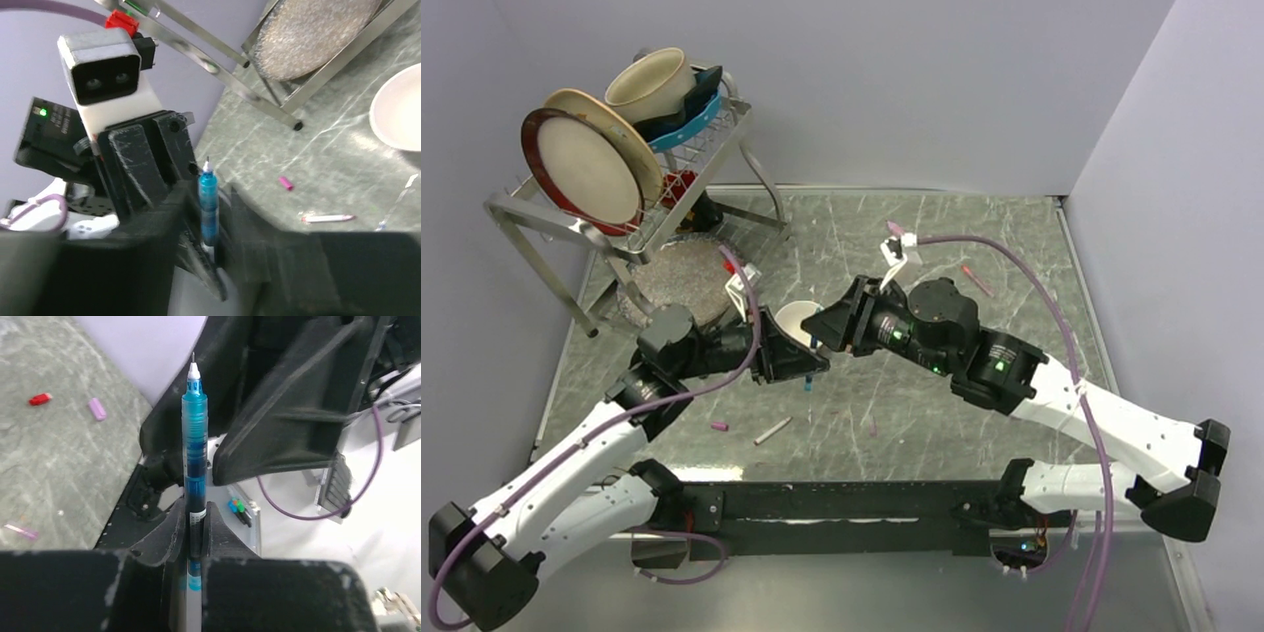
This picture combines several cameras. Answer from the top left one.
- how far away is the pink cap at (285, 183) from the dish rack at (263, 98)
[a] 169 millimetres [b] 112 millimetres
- [a]
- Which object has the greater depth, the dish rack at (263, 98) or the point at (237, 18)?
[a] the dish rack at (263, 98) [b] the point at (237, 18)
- [b]
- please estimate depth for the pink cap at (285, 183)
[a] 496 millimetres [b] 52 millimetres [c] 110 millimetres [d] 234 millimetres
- [a]
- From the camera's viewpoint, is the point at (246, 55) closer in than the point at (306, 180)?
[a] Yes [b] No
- [b]
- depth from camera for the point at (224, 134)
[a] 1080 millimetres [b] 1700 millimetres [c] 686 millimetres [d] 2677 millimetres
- [c]
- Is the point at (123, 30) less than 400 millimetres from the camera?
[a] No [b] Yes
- [b]
